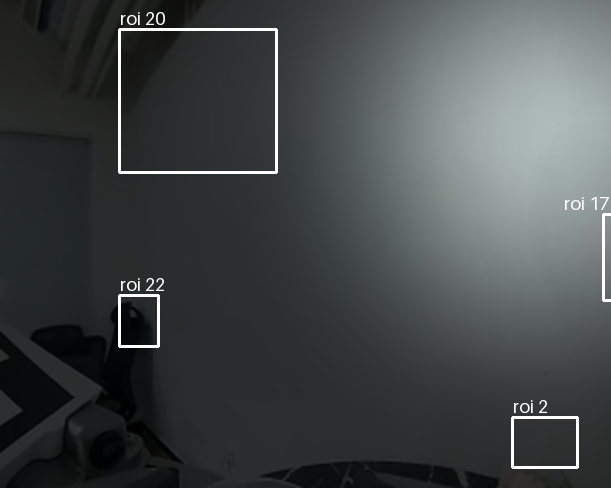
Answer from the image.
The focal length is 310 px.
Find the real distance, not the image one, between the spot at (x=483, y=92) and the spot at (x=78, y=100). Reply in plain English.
The vector from the spot at (x=483, y=92) to the spot at (x=78, y=100) has a length of 2.75 m.
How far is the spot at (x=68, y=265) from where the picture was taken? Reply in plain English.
Measured from the camera, the spot at (x=68, y=265) is 1.90 m away.
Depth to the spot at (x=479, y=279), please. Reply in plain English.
The range from the camera to the spot at (x=479, y=279) is 0.59 m.
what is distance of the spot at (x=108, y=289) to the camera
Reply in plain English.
Seen from the camera, the spot at (x=108, y=289) lies at a depth of 2.05 m.
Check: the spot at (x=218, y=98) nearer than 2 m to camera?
Yes.
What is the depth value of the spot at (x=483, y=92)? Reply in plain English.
In this image, the depth of the spot at (x=483, y=92) is roughly 0.61 m.
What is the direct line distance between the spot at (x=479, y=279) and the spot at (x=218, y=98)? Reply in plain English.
A straight line from the spot at (x=479, y=279) to the spot at (x=218, y=98) would be 1.26 m long.
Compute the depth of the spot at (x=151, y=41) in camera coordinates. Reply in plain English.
The spot at (x=151, y=41) appears at a camera distance of 2.12 m.
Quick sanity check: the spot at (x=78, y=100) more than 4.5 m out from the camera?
No.
